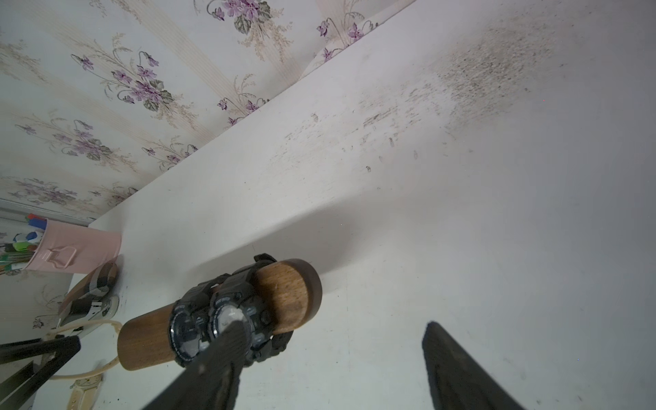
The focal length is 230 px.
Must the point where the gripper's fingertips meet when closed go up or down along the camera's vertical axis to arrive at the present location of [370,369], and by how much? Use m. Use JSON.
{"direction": "down", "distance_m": 0.089}

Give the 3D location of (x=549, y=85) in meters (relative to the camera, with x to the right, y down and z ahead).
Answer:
(0.204, -0.102, 0.213)

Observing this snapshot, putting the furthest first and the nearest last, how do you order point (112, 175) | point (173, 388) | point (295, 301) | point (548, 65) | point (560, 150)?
point (112, 175) → point (548, 65) → point (560, 150) → point (295, 301) → point (173, 388)

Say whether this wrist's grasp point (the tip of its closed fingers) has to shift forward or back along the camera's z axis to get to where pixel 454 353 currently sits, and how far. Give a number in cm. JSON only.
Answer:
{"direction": "back", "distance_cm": 2.0}

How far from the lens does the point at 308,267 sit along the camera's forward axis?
0.184 m

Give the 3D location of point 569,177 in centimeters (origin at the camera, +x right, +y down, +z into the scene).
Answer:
(19.3, -2.0, 18.5)

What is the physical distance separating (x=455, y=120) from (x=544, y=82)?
0.078 m

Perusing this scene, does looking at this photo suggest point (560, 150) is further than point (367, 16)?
No

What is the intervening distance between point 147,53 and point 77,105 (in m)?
0.180

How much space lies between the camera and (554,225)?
18.0cm

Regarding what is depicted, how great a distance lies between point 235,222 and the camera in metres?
0.358

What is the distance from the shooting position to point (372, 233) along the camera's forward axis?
0.247 meters

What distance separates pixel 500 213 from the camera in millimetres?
199

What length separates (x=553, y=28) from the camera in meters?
0.228

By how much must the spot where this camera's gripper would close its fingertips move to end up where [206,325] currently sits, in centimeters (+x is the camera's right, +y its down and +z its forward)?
(-9.9, 3.9, 8.6)

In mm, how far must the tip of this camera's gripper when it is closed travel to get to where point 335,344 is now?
156

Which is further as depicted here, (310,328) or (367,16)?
(367,16)

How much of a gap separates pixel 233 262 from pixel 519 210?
33.8 cm

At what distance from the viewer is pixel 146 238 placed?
0.474 metres

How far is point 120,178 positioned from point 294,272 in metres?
0.637

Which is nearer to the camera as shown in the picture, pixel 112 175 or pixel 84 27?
pixel 84 27

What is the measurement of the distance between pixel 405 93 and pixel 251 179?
0.837ft

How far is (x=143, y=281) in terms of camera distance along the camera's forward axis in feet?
1.405

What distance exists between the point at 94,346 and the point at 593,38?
0.824m

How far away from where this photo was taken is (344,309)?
0.771 ft

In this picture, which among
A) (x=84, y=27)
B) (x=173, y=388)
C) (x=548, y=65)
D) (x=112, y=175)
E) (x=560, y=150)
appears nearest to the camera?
(x=173, y=388)

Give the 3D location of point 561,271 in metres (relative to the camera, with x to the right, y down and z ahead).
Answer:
(0.171, 0.047, 0.170)
